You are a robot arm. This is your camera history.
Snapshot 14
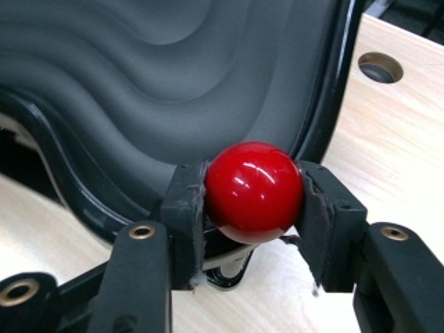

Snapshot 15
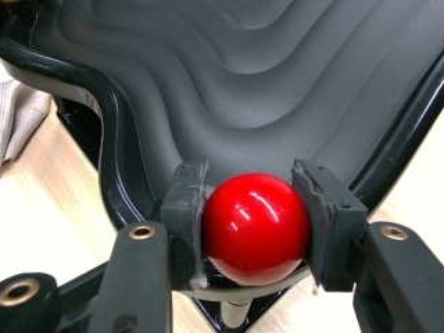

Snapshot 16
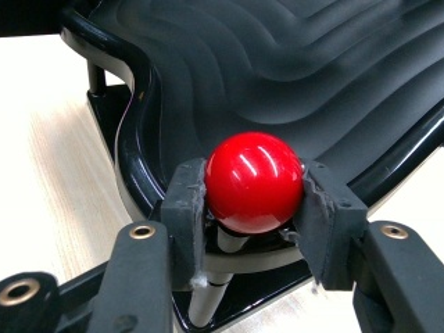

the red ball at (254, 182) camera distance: 8.5 centimeters
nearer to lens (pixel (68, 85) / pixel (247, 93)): pixel (247, 93)
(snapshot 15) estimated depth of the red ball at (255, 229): 7.8 centimeters
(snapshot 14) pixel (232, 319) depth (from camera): 20.1 centimeters
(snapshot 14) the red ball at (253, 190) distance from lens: 8.4 centimeters
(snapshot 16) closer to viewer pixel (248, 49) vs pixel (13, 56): pixel (248, 49)
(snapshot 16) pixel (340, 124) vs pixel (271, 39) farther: pixel (271, 39)
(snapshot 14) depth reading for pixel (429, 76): 32.8 centimeters
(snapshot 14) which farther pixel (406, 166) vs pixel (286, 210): pixel (406, 166)
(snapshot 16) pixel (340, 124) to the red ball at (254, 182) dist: 7.8 centimeters
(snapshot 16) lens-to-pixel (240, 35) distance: 18.6 centimeters
